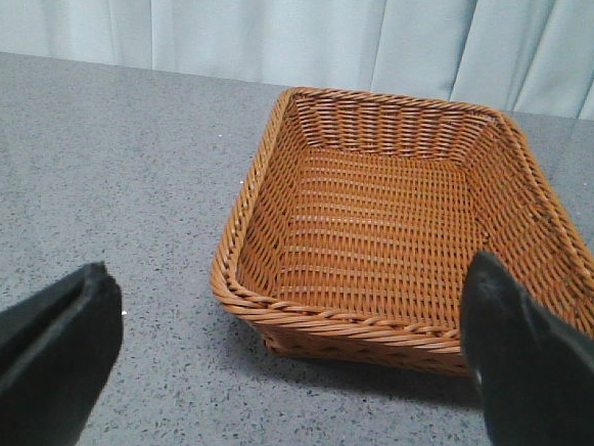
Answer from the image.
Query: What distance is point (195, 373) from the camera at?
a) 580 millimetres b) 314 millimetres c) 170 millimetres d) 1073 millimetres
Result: b
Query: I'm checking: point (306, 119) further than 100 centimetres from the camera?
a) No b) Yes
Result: a
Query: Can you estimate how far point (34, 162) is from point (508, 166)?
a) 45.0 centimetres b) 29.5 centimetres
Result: a
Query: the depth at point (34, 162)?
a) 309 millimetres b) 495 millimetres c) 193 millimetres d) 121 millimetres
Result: b
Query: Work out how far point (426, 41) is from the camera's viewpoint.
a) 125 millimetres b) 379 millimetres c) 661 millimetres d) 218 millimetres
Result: c
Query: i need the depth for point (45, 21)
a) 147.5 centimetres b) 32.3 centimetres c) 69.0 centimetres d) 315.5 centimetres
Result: c
